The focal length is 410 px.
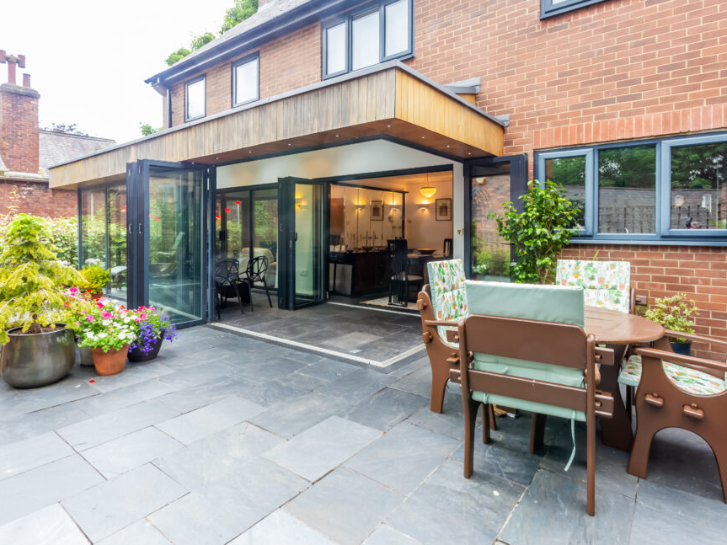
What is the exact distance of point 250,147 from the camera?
4.52 meters

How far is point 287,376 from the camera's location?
363cm

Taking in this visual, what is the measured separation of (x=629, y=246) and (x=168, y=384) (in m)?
4.66

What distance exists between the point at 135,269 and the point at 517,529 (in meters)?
4.97

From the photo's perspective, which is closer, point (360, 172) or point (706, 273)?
point (706, 273)

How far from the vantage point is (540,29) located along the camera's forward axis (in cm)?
471

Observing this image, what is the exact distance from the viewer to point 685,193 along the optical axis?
13.1ft

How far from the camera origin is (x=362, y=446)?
2420 millimetres

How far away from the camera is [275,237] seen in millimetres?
8173

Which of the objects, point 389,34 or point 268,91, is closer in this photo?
point 389,34

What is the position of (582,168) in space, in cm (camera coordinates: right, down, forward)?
(241, -114, 453)

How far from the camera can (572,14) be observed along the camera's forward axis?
14.8 ft

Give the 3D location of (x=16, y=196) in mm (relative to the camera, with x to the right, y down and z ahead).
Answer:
(-7871, -1719, 9391)

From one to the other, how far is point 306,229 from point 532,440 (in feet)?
18.5

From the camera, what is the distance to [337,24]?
6635mm

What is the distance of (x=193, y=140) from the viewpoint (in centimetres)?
503

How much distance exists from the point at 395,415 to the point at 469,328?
1.18 meters

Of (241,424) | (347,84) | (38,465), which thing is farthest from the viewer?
(347,84)

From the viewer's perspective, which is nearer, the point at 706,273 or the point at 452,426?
the point at 452,426

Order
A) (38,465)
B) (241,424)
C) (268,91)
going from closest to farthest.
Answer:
(38,465) < (241,424) < (268,91)

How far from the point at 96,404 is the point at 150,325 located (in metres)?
1.14

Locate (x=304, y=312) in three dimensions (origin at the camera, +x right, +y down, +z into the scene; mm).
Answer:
(-937, 642, 6552)

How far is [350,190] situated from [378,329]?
4783 millimetres
